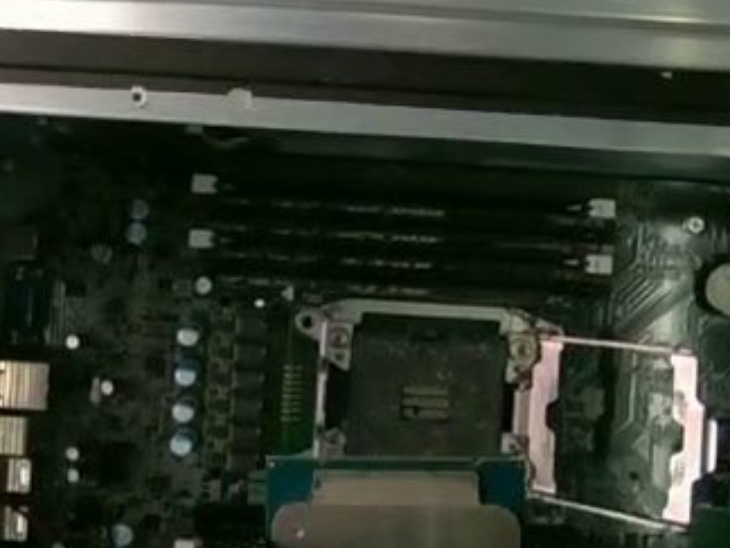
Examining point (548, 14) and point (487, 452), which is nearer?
point (487, 452)

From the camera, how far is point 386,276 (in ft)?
1.126

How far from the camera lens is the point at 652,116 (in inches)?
7.73

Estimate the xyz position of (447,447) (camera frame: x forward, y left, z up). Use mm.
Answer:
(345, -31, -66)

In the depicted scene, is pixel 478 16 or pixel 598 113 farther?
pixel 478 16

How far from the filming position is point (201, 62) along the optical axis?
0.639ft

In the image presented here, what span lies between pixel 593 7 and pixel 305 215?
149 millimetres

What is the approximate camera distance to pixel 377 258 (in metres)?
0.343

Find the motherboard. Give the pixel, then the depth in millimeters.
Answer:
(145, 350), 344 millimeters

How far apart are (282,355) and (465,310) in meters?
0.072

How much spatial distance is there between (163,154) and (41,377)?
90mm

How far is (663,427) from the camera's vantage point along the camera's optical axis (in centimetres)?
32.1

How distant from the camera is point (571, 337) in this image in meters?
0.343

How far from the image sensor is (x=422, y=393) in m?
0.344

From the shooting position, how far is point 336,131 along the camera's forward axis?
196 millimetres

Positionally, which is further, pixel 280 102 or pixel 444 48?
pixel 444 48

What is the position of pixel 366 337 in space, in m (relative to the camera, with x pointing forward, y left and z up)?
(0.342, 0.000, -0.024)

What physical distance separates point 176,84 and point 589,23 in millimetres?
227
